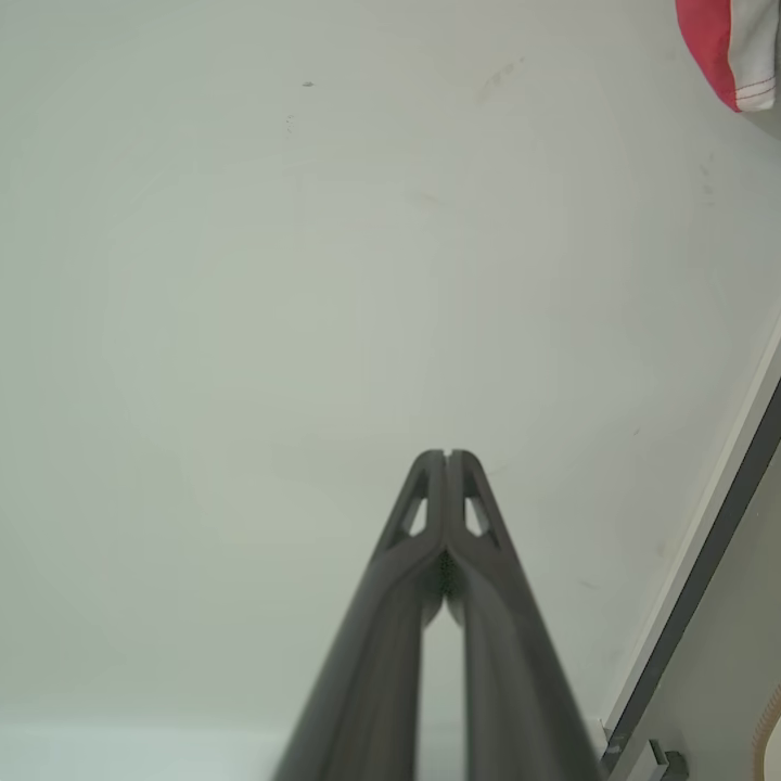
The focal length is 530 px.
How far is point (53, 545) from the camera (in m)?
0.714
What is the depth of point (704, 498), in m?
0.722
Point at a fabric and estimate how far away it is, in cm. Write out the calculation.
Pixel: (728, 50)
Endpoints: (693, 55), (773, 55)
Apparent size = 773 − 693 = 80 px
True size ≈ 3.9 cm
Depth = focal length × true size / apparent size = 530 × 3.9 / 80 = 25.8 cm
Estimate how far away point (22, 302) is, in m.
0.541
